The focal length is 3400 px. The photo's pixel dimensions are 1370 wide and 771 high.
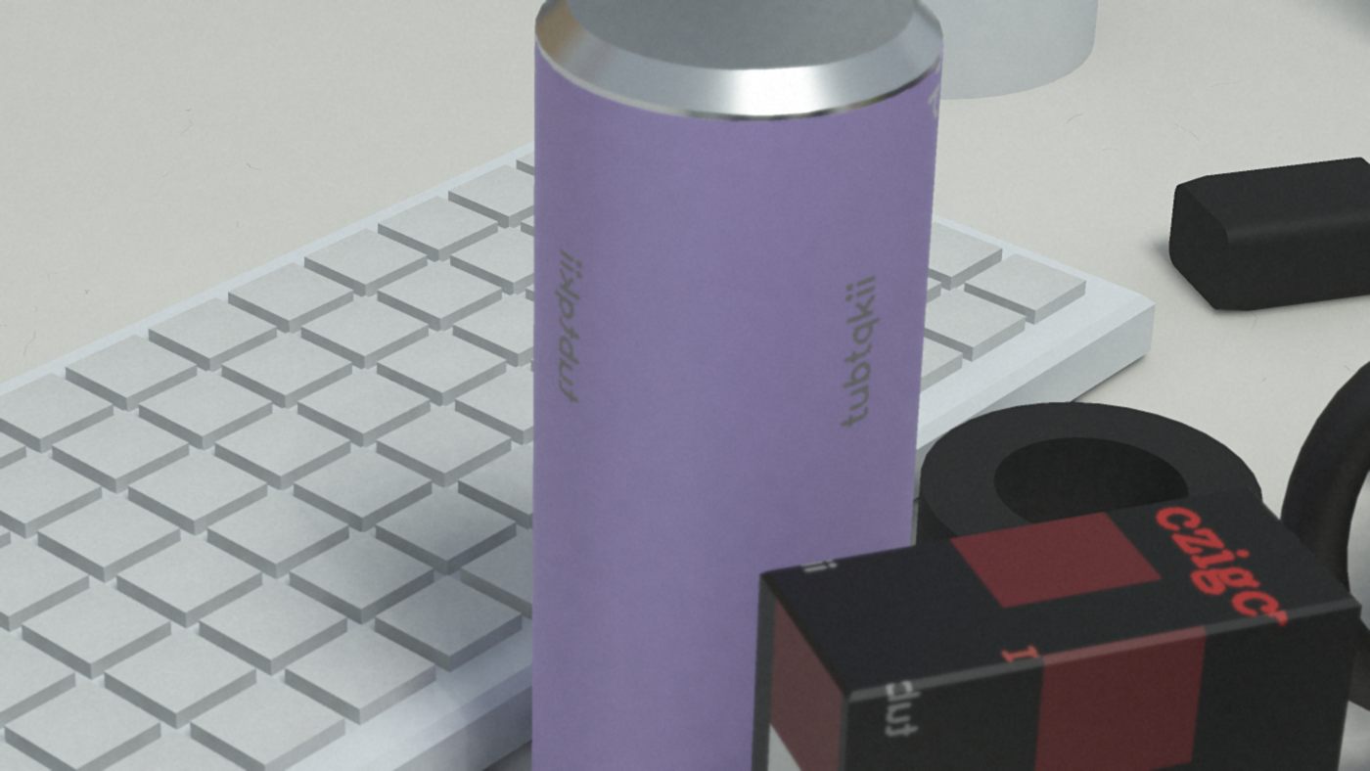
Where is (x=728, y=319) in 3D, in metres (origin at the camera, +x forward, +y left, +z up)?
(0.433, -0.006, 0.008)

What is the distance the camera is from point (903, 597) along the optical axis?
0.406m

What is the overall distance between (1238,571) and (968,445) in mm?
158

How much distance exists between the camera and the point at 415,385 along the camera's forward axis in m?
0.589

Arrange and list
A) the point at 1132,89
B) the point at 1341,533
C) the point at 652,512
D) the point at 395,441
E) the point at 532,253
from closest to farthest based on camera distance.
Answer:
1. the point at 652,512
2. the point at 1341,533
3. the point at 395,441
4. the point at 532,253
5. the point at 1132,89

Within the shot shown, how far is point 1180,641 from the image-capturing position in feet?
1.316

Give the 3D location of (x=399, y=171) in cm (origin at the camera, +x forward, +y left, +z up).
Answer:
(69.8, 5.9, 4.4)

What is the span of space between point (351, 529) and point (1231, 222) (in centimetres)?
19.1

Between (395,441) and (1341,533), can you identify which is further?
(395,441)

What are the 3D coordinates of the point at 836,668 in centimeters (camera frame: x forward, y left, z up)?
(39.3, -1.7, -3.3)

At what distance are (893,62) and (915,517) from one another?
17.0 cm

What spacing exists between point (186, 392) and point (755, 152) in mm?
189

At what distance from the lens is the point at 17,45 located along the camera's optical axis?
74.9 cm

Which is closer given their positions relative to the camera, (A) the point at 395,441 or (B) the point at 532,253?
(A) the point at 395,441

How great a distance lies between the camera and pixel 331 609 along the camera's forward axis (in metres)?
0.525

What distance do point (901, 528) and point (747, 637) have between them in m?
0.028

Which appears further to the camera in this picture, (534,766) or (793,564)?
(534,766)

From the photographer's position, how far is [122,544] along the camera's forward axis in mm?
540

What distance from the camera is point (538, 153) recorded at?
443 millimetres

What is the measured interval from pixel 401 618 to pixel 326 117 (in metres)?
0.220

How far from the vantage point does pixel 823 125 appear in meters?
0.422

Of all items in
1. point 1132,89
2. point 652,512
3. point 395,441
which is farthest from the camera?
point 1132,89

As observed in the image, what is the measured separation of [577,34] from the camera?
430 mm
